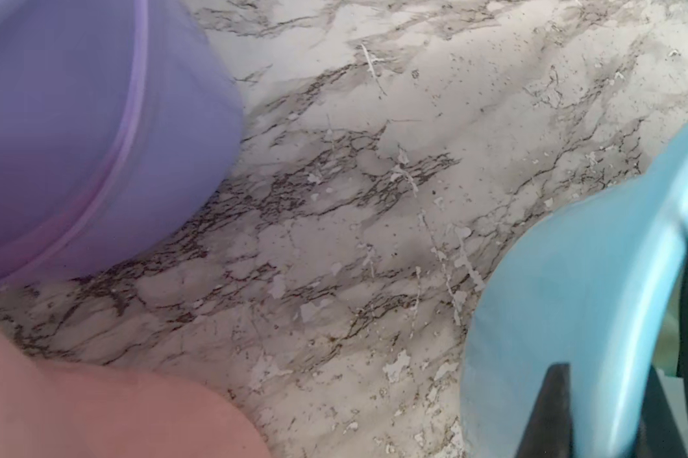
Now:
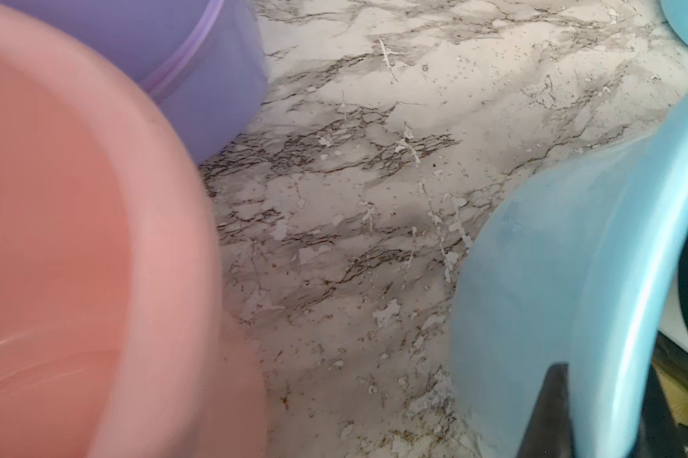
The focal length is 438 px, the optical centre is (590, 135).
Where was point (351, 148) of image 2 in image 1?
[343, 182]
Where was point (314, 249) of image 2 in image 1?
[315, 304]
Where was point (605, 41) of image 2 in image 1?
[617, 14]
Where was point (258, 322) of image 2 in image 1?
[266, 390]
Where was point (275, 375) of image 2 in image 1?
[291, 444]
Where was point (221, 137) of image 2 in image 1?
[199, 194]
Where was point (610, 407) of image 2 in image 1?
moved
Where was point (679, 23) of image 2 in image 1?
out of view
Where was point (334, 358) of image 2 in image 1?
[348, 420]
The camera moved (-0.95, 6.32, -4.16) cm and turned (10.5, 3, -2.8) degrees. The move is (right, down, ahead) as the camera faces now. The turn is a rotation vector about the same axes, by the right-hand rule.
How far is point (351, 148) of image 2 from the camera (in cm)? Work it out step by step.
Match in image 1: (343, 182)
Lens distortion: small
Without the rotation = (343, 182) rotated by (-10.5, -3, 2.8) degrees = (298, 255)
Shift in y = 255 − 148 = 107 px
Pixels from centre = 255 − 135 = 120 px
Depth = (focal length × move down − pixels from centre × move ahead) ÷ shift = (438 × 6.32 − 120 × (-4.16)) ÷ 107 = (2768.16 − (-499.2)) ÷ 107 = 3267.36 ÷ 107 = 30.5 cm
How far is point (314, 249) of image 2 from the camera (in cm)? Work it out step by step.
Match in image 1: (315, 304)
Lens distortion: small, but non-square pixels can throw off triangulation
Estimated depth ≈ 26.8 cm
